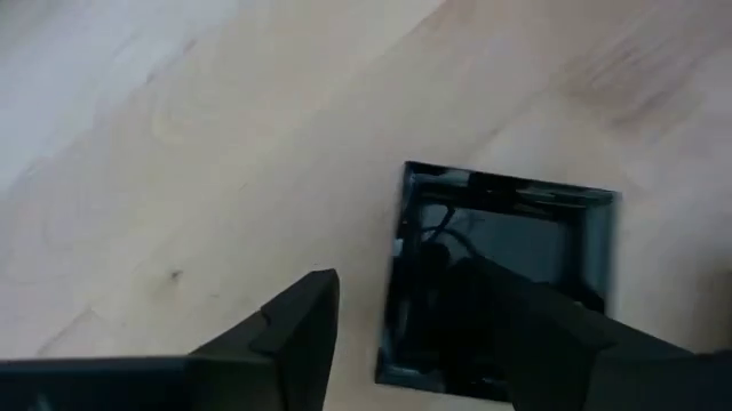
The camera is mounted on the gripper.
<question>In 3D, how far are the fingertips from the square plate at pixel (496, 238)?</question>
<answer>0.031 meters.</answer>
